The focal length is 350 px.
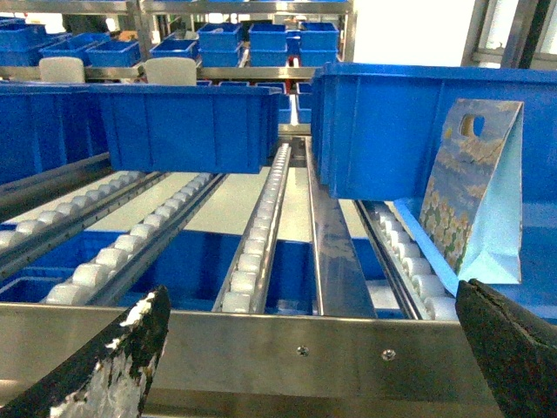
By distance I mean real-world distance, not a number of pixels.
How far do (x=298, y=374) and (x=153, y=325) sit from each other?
175mm

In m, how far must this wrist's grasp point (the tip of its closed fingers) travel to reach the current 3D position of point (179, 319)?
0.162

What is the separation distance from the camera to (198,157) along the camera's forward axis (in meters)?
0.712

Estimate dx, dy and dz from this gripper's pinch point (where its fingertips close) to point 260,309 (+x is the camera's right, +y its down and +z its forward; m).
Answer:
(-0.031, 0.059, 0.210)

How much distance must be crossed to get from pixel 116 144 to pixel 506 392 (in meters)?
0.761

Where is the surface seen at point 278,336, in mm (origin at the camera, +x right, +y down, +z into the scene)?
(-6, 79, 233)

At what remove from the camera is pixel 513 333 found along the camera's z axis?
0.261 feet

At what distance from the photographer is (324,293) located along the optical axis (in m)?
0.295

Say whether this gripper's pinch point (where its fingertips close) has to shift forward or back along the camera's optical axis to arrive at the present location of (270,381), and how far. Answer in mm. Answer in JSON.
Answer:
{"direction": "forward", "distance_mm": 139}

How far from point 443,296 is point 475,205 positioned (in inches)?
3.17

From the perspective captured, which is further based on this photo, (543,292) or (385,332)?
(543,292)

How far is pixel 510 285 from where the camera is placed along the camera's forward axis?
308mm

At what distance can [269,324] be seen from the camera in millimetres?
230

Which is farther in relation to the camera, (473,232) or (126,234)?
(126,234)

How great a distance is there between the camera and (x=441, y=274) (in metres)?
0.274

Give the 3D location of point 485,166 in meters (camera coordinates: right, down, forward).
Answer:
(0.164, -0.042, 0.289)

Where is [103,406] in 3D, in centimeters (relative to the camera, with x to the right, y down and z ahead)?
(-3.6, 3.8, 6.9)

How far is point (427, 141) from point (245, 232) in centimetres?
25.8

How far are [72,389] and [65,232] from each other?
1.675 ft

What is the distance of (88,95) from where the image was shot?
714mm

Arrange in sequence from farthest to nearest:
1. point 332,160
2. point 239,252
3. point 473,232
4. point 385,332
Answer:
point 332,160 > point 239,252 > point 473,232 > point 385,332

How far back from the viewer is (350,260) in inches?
13.36

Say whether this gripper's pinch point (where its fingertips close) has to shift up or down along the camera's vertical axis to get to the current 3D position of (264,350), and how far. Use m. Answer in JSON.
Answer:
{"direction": "down", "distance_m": 0.067}

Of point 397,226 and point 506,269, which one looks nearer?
point 506,269

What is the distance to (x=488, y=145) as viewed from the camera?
28.8 centimetres

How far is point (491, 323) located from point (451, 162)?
29.9cm

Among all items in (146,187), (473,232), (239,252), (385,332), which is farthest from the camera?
(146,187)
